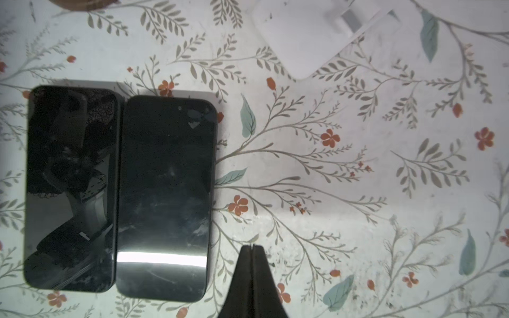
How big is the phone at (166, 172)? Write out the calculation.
Actual size ≈ 14.5 cm
Edges: (158, 299), (171, 98)
Size in the image = √((171 - 158)² + (299 - 98)²) = 201 px
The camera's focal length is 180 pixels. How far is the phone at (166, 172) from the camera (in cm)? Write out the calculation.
Distance = focal length × actual size / size in the image = 180 × 14.5 / 201 = 13.0 cm
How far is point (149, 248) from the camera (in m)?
0.14
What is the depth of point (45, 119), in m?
0.13
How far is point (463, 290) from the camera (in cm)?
14.7
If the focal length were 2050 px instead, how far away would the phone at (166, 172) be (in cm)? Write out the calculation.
Distance = focal length × actual size / size in the image = 2050 × 14.5 / 201 = 147.9 cm
